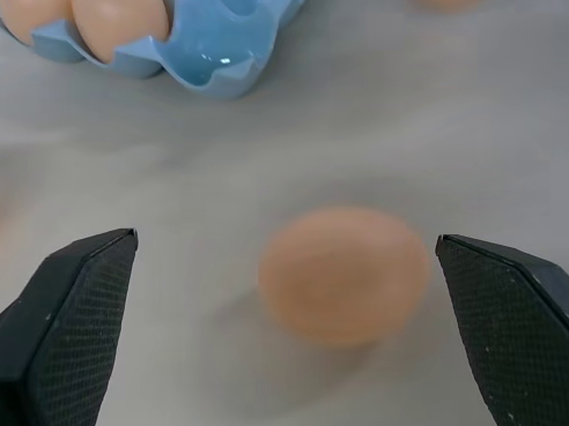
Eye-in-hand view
1. What's the camera's distance to the surface at 527,292? No need to be exact.
3 inches
2. Estimate depth: the surface at 363,383. No need to be exact.
5 inches
3. What's the camera depth reading for the surface at 105,342? No need to be exact.
3 inches
4. What's the camera's distance to the surface at 211,164? No need to be exact.
8 inches
